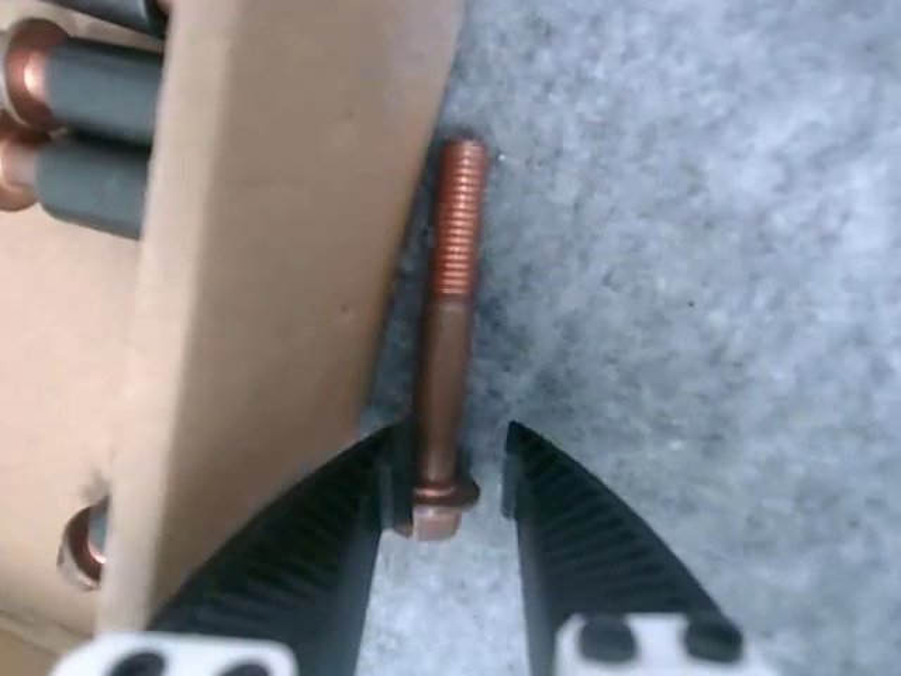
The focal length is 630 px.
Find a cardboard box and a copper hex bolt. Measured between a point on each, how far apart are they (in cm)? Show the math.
Cardboard box: pixel (186, 369), depth ≈ 6.8 cm
Copper hex bolt: pixel (445, 492), depth ≈ 11.8 cm
Difference in the image plane ≈ 3.7 cm
Depth difference = 11.8 − 6.8 = 5.0 cm
Straight-line distance = √(difference in the image plane² + depth difference²) = √(3.7² + 5.0²) = 6.2 cm
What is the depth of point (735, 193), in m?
0.11
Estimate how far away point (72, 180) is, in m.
0.12
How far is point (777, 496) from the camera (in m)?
0.12
